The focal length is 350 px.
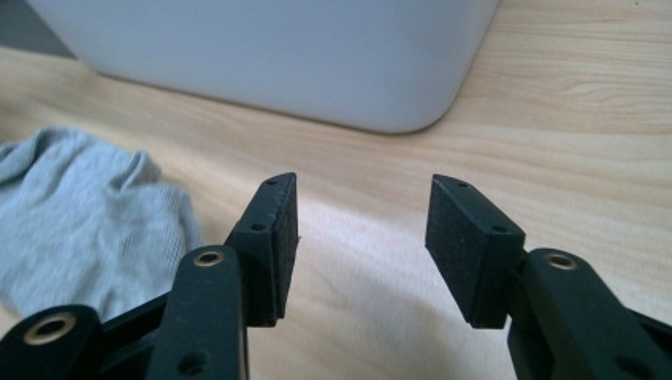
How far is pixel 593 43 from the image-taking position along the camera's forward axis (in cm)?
19.8

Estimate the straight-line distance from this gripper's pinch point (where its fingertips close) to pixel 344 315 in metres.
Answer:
0.04

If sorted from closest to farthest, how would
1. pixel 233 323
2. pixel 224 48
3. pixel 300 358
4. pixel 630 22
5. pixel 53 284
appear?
pixel 233 323 < pixel 300 358 < pixel 53 284 < pixel 224 48 < pixel 630 22

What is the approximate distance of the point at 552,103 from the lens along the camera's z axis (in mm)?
173

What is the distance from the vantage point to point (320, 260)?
0.460 ft

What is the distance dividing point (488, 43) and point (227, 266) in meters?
0.22

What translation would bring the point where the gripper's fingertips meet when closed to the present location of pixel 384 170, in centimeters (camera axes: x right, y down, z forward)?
(1.4, -1.6, 5.2)

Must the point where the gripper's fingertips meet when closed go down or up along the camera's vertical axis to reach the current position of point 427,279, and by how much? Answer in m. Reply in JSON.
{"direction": "down", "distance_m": 0.027}

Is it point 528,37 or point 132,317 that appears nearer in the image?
point 132,317

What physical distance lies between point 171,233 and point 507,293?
133 mm

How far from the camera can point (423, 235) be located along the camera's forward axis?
13.9cm

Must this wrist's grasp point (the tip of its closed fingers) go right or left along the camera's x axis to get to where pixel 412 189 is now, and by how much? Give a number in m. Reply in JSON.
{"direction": "right", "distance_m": 0.026}

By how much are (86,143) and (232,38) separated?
101mm

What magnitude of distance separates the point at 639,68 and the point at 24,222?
31.9cm

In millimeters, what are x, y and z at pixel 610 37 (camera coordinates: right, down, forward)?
(160, -89, 199)

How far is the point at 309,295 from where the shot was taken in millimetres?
132

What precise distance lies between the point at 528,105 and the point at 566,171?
4.6 cm

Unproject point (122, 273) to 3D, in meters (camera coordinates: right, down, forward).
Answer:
(-0.088, 0.035, 0.142)

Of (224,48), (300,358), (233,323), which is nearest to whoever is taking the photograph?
(233,323)

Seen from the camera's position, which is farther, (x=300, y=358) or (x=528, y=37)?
(x=528, y=37)

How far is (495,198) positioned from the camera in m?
0.14

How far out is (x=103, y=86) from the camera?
26.2 centimetres

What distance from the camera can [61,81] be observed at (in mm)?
279

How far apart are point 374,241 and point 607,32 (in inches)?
7.66

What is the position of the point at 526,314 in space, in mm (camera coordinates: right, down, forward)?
(35, 23, 63)

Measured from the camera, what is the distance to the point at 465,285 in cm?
7.5

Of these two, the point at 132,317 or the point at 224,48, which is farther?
the point at 224,48
